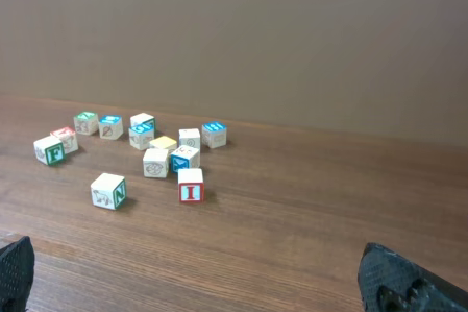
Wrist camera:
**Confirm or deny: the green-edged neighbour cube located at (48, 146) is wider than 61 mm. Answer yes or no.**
No.

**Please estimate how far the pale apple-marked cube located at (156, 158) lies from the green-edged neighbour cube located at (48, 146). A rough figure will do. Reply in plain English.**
Around 165 mm, point to point.

